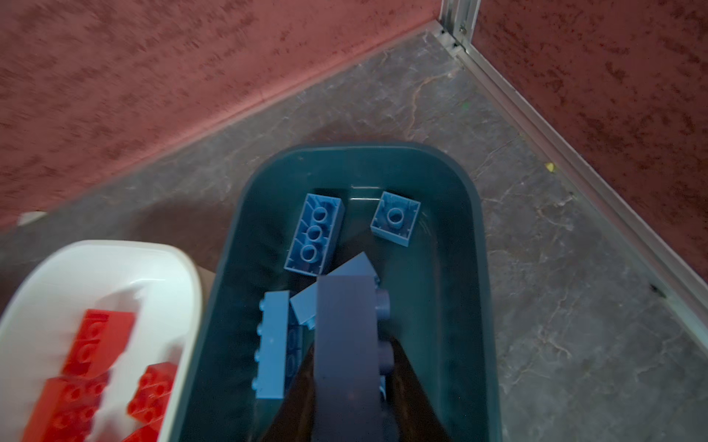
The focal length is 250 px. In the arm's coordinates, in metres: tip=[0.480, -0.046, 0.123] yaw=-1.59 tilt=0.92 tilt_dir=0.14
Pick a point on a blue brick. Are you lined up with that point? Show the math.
Blue brick: at (345, 336)
Spot straight below the gripper: (347, 356)
Error right in the picture ≈ 0.004 m
Error up in the picture ≈ 0.006 m
Picture right, in the arm's axes = (cos(yaw), sin(yaw)) = (cos(-1.59), sin(-1.59)) = (-0.019, -1.000)
Picture up, in the arm's axes = (-sin(yaw), cos(yaw)) = (1.000, -0.019)
Move = error right × picture right + error up × picture up = 0.004 × (-0.019, -1.000) + 0.006 × (1.000, -0.019) = (0.006, -0.004) m
Goal = tip + move = (0.480, -0.046) + (0.006, -0.004) = (0.486, -0.050) m
Length of the move = √(0.006² + (-0.004)²) = 0.007 m
Lined up (within 0.02 m)? 0.007 < 0.02, so yes
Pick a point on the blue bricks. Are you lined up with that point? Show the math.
Blue bricks: at (313, 233)
Spot straight below the gripper: (347, 356)
Error right in the picture ≈ -0.047 m
Error up in the picture ≈ 0.082 m
Picture right, in the arm's axes = (cos(yaw), sin(yaw)) = (cos(-1.59), sin(-1.59)) = (-0.019, -1.000)
Picture up, in the arm's axes = (-sin(yaw), cos(yaw)) = (1.000, -0.019)
Move = error right × picture right + error up × picture up = -0.047 × (-0.019, -1.000) + 0.082 × (1.000, -0.019) = (0.083, 0.045) m
Goal = tip + move = (0.480, -0.046) + (0.083, 0.045) = (0.563, -0.001) m
Length of the move = √(0.083² + 0.045²) = 0.094 m
Lined up (within 0.02 m)? 0.094 ≥ 0.02, so no
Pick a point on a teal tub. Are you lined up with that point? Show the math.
Teal tub: at (475, 229)
Spot straight below the gripper: (347, 356)
Error right in the picture ≈ 0.067 m
Error up in the picture ≈ 0.059 m
Picture right, in the arm's axes = (cos(yaw), sin(yaw)) = (cos(-1.59), sin(-1.59)) = (-0.019, -1.000)
Picture up, in the arm's axes = (-sin(yaw), cos(yaw)) = (1.000, -0.019)
Move = error right × picture right + error up × picture up = 0.067 × (-0.019, -1.000) + 0.059 × (1.000, -0.019) = (0.058, -0.068) m
Goal = tip + move = (0.480, -0.046) + (0.058, -0.068) = (0.538, -0.114) m
Length of the move = √(0.058² + (-0.068)²) = 0.089 m
Lined up (within 0.02 m)? 0.089 ≥ 0.02, so no
